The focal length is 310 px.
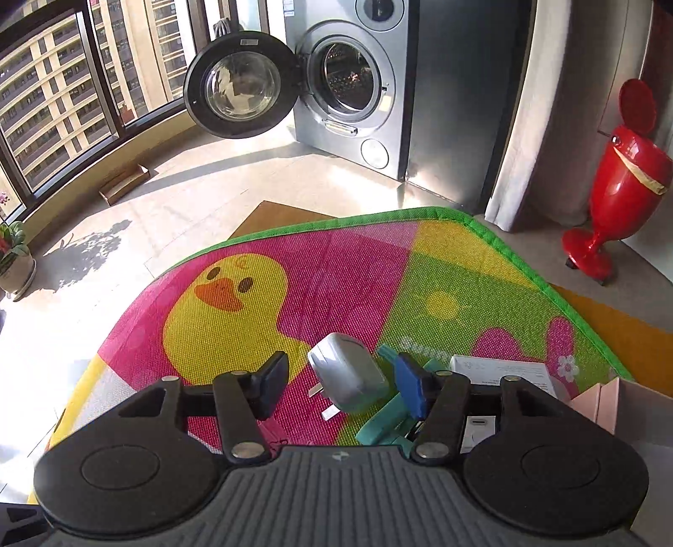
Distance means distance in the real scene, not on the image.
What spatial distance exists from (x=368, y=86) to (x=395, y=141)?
0.278 meters

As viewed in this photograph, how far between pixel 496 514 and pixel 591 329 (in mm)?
243

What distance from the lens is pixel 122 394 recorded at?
0.590 ft

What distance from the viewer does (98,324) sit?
0.852 metres

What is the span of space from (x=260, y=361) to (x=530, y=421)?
0.573 ft

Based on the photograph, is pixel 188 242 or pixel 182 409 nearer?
pixel 182 409

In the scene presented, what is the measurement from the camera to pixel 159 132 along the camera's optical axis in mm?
1467

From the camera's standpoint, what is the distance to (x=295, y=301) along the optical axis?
0.230m

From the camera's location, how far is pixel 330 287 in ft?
0.781

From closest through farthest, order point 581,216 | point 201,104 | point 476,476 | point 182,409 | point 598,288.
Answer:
1. point 476,476
2. point 182,409
3. point 598,288
4. point 581,216
5. point 201,104

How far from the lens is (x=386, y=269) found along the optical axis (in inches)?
9.67

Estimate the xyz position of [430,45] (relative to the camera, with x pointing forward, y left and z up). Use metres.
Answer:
(0.731, -0.274, 0.733)

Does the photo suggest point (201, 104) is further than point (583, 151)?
Yes

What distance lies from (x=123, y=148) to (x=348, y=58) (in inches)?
51.17

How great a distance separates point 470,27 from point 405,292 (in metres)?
0.885

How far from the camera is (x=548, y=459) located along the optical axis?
46 millimetres

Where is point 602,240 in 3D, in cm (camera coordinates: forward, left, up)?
(81.7, -93.0, 15.1)

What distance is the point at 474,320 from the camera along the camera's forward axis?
0.705 ft

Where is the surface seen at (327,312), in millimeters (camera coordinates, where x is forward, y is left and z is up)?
(225, 9, -20)

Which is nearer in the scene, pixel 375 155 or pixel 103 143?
pixel 375 155

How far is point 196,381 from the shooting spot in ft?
0.624

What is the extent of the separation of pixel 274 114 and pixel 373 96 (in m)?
0.464

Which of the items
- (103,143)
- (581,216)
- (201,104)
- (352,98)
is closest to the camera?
(581,216)
